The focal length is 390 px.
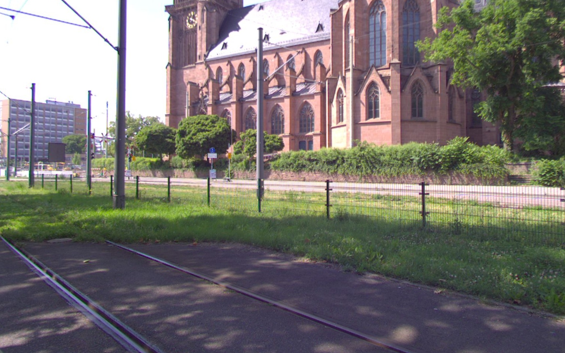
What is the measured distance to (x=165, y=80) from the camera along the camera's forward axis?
77505 millimetres

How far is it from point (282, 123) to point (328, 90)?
15.1 m

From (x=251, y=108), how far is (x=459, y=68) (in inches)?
1363

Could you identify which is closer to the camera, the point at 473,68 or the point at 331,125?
the point at 473,68

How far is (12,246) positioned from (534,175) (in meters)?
30.9

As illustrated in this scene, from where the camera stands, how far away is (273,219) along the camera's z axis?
10352 mm

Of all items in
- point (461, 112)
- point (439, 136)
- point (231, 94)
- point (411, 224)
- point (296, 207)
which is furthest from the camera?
point (231, 94)

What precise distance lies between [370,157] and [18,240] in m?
28.5

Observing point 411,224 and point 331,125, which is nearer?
point 411,224

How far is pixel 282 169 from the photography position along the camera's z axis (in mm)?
41073

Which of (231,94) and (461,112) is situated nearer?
(461,112)

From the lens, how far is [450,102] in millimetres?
41495

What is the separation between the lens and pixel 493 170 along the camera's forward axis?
27541 mm

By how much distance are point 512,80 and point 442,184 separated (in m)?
10.2

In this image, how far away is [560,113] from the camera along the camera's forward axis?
32.2 meters

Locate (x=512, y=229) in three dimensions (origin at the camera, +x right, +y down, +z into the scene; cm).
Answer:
(485, 110, 815)

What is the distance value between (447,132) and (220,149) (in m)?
26.3

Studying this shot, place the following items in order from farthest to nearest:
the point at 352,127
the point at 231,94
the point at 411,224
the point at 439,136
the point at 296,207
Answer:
the point at 231,94
the point at 439,136
the point at 352,127
the point at 296,207
the point at 411,224

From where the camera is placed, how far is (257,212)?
11.9m

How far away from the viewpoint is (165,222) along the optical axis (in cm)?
957

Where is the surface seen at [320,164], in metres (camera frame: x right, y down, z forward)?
(3.68, -1.10, 37.58)

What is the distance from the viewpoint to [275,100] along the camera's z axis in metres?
59.4

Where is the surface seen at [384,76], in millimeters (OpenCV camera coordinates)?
(10653, -10140, 40078)
